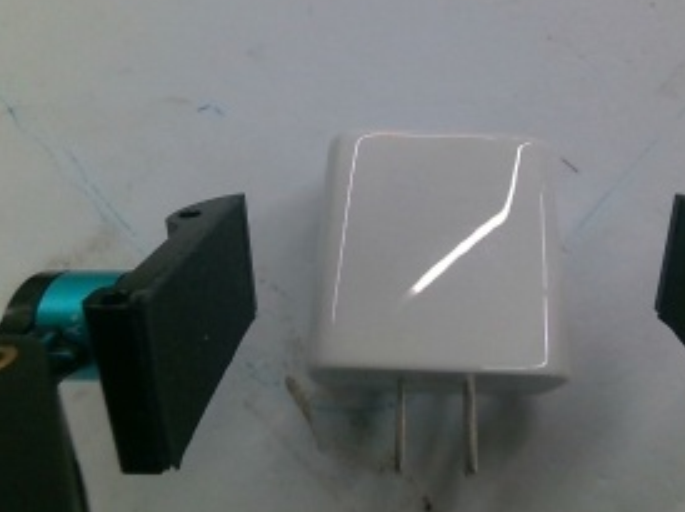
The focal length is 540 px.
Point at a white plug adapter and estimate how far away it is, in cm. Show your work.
Location: (438, 313)
Endpoints: (317, 300), (560, 306)
Apparent size = √((560 − 317)² + (306 − 300)²) = 243 px
Physical size ≈ 4.5 cm
Depth = focal length × physical size / apparent size = 540 × 4.5 / 243 = 10.0 cm
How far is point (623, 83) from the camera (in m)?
0.151
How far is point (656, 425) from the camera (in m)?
0.111
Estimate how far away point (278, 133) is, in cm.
14.0
